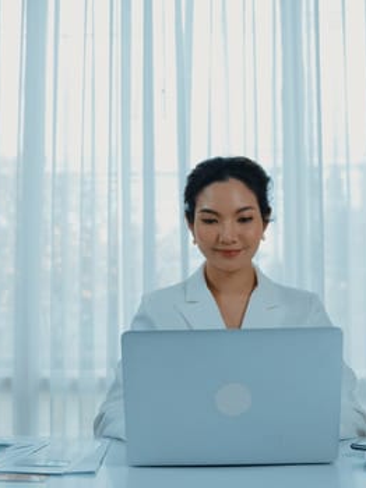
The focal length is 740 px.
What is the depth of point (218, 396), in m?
1.188
